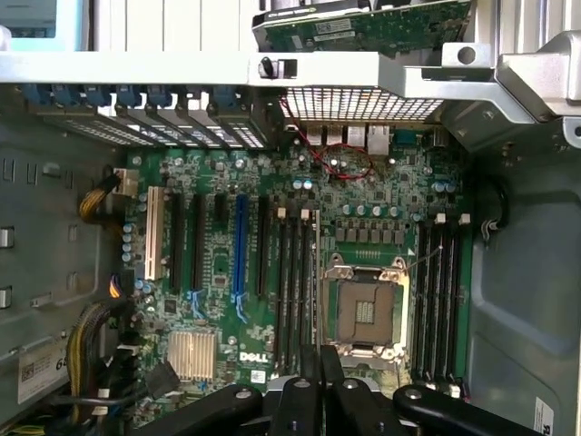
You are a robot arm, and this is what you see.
**Give the 3D distance separating point column 163, row 302 and point column 399, row 186.**
~0.246 m

**Say the depth of point column 120, row 243.**
~0.340 m

**Which of the two, point column 466, row 269 or point column 294, row 56, is further from the camera?**
point column 466, row 269

